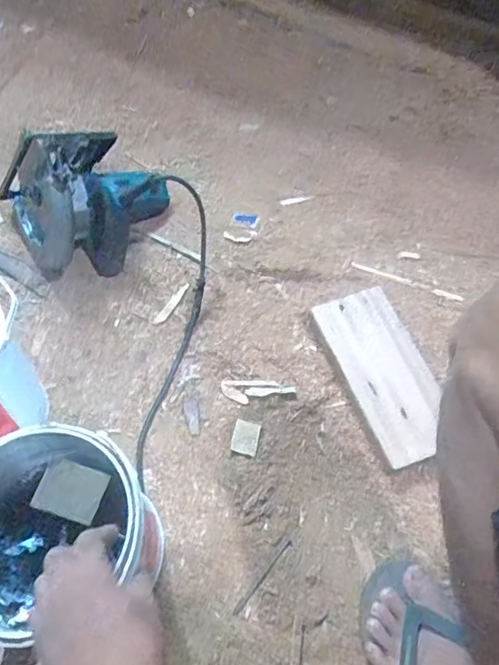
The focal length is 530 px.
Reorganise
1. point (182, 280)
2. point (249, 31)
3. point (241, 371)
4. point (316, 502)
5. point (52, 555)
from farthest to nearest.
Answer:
point (249, 31) → point (182, 280) → point (241, 371) → point (316, 502) → point (52, 555)

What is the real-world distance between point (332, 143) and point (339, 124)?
0.04 meters

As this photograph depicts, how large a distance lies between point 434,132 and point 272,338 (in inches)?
20.69

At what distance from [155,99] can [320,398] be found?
0.74 m

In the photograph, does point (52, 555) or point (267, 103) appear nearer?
point (52, 555)

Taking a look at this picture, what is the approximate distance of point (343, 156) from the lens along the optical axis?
1.00 meters

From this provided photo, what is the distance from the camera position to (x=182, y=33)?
4.222ft

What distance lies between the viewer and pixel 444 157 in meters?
0.96

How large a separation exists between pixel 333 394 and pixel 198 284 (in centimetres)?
25.1

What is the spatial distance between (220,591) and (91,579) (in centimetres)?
27.9

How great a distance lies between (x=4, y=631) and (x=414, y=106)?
1.03m

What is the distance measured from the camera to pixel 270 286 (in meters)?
0.82

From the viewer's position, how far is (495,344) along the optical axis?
325mm

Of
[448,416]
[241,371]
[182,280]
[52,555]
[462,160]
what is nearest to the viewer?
[448,416]

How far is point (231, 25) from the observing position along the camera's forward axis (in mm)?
1204

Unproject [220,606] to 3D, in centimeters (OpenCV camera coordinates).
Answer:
(-3.3, 31.4, 60.9)

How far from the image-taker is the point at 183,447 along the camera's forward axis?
702 millimetres

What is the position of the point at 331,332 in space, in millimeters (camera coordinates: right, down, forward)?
(115, 0, 749)

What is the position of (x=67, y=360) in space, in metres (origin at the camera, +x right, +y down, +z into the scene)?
(-0.274, 0.042, 0.793)

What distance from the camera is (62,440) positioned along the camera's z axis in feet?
1.73

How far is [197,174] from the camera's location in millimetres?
1016

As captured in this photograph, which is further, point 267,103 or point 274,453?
point 267,103

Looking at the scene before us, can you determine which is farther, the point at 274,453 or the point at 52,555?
the point at 274,453
